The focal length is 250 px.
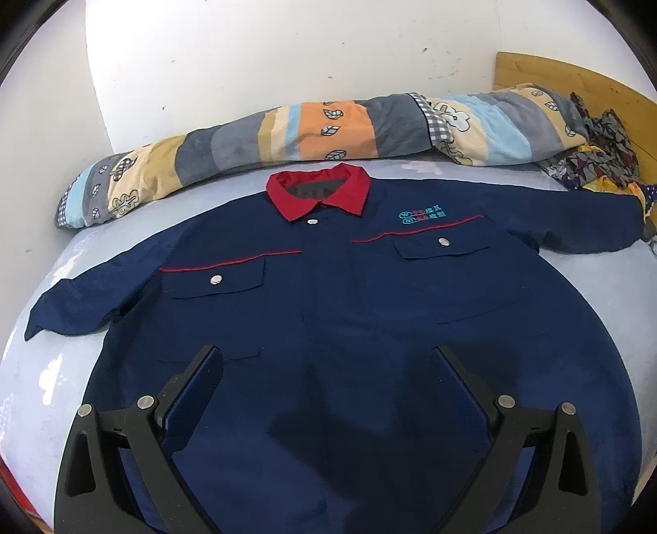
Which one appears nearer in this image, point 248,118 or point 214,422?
point 214,422

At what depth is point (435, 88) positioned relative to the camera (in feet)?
2.679

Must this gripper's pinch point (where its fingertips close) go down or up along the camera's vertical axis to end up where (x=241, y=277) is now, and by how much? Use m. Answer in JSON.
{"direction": "up", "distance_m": 0.032}

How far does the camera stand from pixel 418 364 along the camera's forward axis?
17.7cm

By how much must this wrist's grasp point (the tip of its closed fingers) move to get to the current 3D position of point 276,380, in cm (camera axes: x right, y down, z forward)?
(-3.8, 4.5, 4.9)

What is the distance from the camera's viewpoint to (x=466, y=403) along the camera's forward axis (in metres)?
0.070

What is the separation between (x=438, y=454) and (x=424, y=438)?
16mm

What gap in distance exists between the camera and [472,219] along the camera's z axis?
0.298 m

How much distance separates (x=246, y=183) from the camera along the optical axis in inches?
19.54

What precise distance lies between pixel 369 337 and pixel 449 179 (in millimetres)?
390

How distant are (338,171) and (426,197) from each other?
0.173 meters

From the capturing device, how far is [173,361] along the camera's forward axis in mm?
187

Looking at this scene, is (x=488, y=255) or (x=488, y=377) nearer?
(x=488, y=377)

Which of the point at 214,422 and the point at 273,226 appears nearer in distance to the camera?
the point at 214,422

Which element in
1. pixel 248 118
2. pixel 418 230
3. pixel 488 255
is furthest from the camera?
pixel 248 118

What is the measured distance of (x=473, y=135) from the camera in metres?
0.444

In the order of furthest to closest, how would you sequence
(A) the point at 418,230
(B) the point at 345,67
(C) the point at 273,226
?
(B) the point at 345,67
(C) the point at 273,226
(A) the point at 418,230

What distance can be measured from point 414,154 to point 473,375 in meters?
0.579

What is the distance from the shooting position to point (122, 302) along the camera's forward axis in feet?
0.733

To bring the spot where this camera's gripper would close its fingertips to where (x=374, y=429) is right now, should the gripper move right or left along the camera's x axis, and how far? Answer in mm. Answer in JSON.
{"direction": "right", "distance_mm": 32}

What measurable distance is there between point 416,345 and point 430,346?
0.44 inches

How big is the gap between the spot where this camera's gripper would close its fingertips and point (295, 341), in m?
0.080

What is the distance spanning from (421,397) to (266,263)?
20.9cm

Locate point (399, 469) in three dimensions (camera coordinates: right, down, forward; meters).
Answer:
(0.047, 0.125, 0.123)

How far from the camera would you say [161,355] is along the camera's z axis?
19.1 centimetres

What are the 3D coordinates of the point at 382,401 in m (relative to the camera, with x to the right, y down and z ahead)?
(0.038, 0.088, 0.159)

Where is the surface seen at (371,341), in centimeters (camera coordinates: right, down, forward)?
(3.6, 5.4, 19.8)
